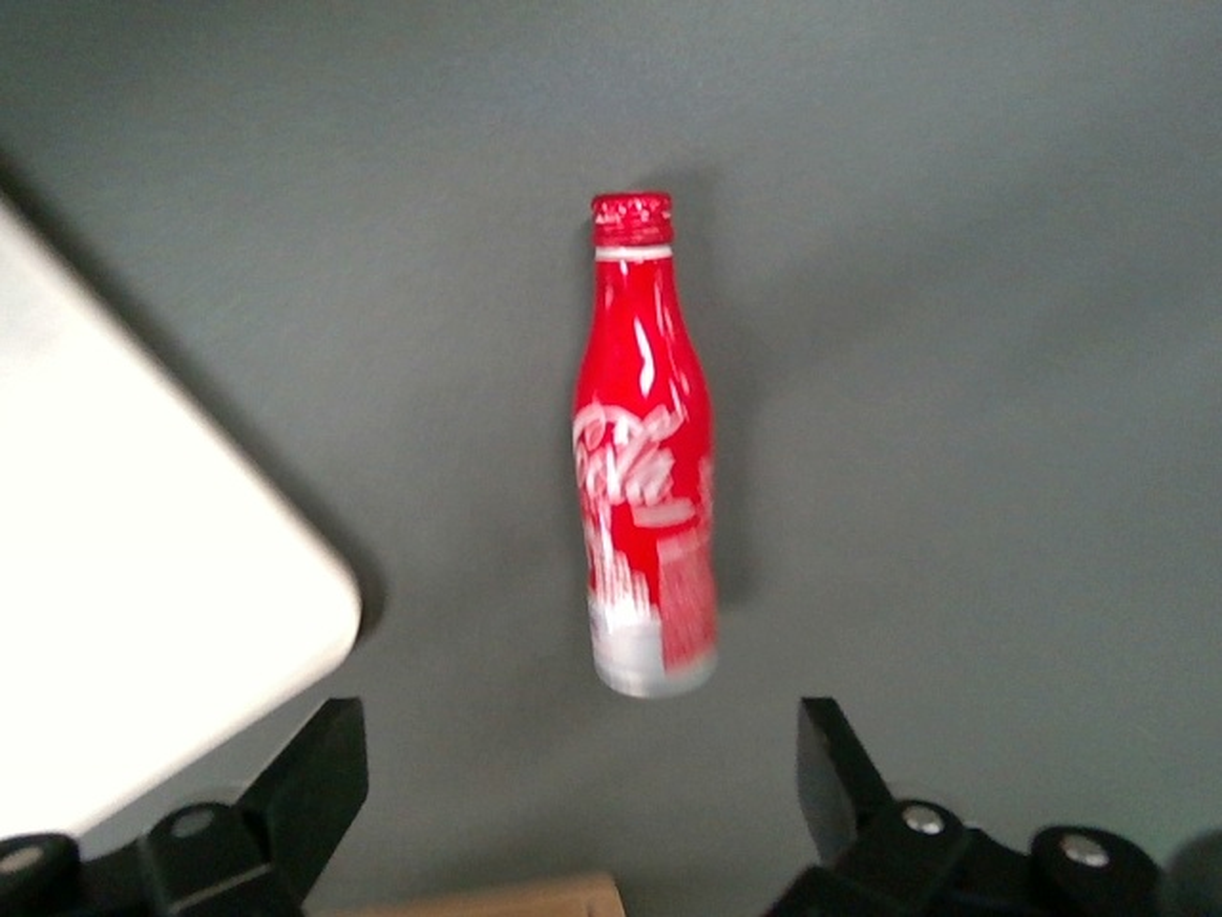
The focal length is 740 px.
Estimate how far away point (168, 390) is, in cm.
29.4
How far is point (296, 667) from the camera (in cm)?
33.2
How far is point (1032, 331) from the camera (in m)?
0.296
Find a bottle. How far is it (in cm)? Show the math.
Pixel: (648, 480)
Edge pixels: (637, 191), (648, 698)
Size in the image = sqrt((648 - 637)**2 + (698 - 191)**2) = 507 px
Actual size ~ 18.8 cm
Distance from the camera = focal length * actual size / size in the image = 740 * 18.8 / 507 = 27.4 cm
